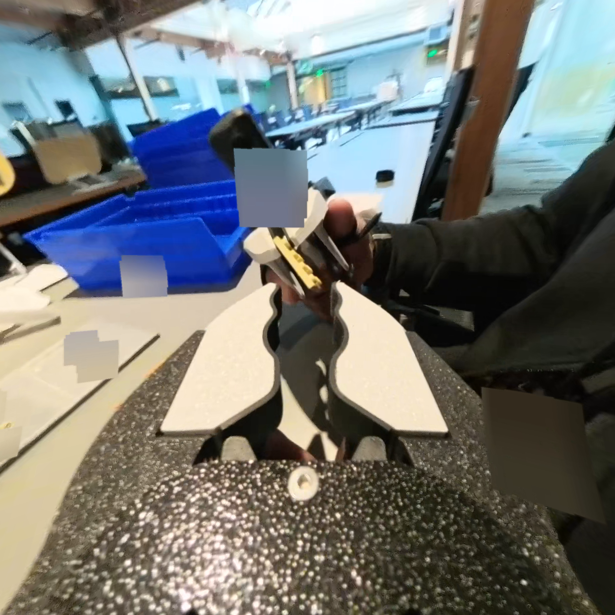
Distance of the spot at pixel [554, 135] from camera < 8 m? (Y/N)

Y.

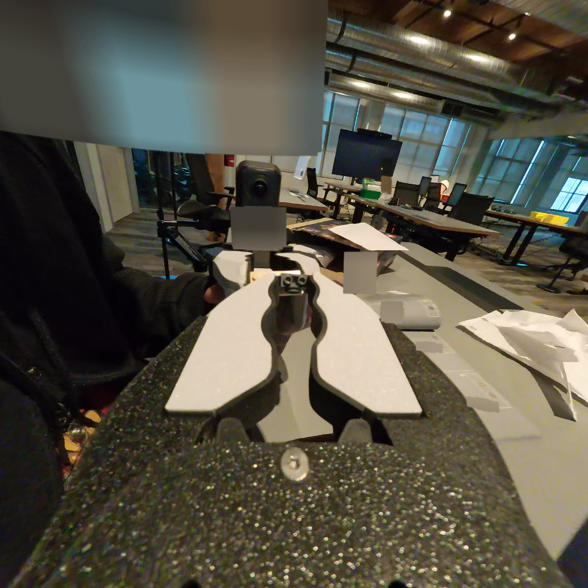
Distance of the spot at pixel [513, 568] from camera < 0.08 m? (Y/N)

Y.

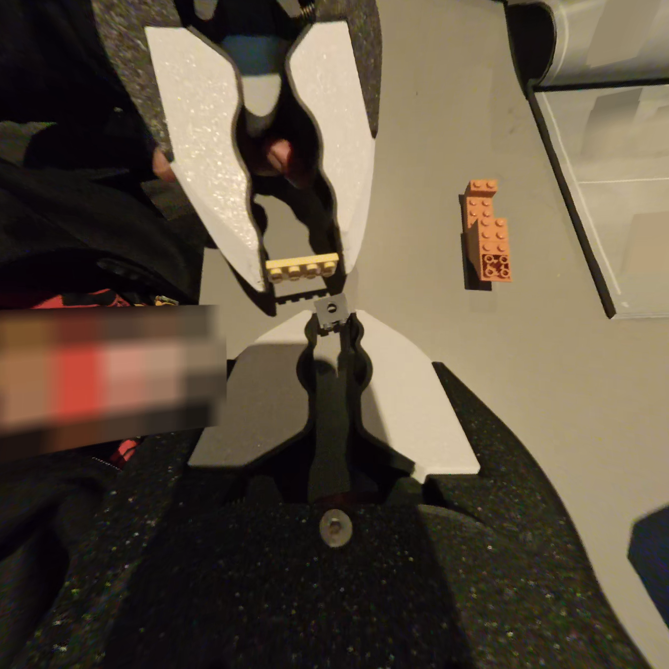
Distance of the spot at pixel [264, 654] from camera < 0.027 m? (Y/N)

N.

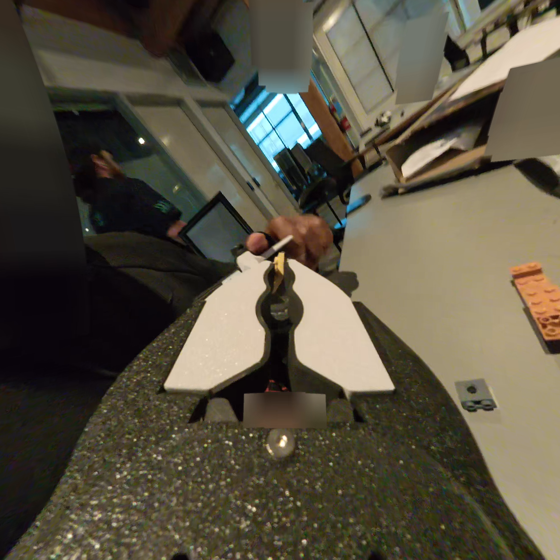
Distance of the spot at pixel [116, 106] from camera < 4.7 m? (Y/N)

Y.

